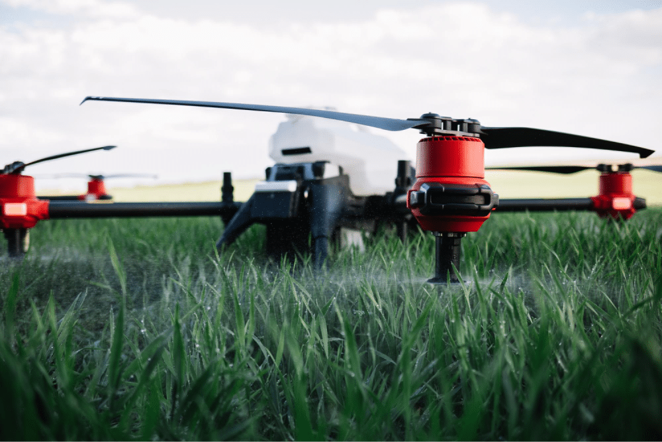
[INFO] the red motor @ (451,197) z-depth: 0.807 m
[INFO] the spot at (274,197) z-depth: 1.147 m
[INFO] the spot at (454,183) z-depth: 0.813 m
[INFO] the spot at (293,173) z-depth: 1.195 m
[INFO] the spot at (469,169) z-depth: 0.820 m
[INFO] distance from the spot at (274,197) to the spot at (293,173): 0.079 m
